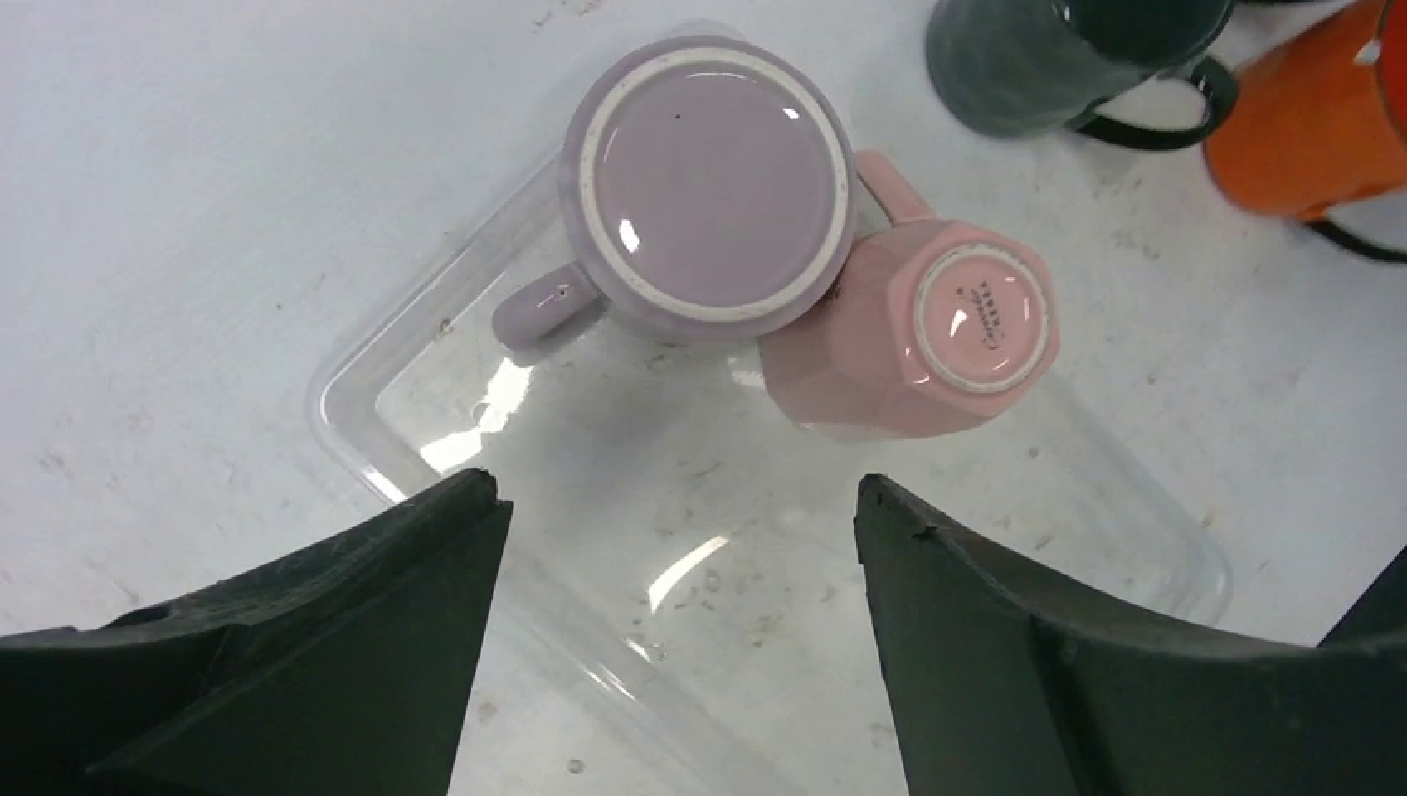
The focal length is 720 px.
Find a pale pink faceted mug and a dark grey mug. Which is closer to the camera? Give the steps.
Pale pink faceted mug: pixel (911, 357), depth ≈ 22.2 cm
Dark grey mug: pixel (1032, 58), depth ≈ 28.1 cm
Depths: 22.2 < 28.1
Answer: pale pink faceted mug
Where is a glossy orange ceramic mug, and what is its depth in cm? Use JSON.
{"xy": [1306, 150], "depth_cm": 32.3}
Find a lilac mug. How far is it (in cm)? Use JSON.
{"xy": [705, 169], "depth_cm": 23.6}
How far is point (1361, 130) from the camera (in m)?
0.30
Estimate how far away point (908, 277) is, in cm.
22.1
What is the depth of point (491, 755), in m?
0.31
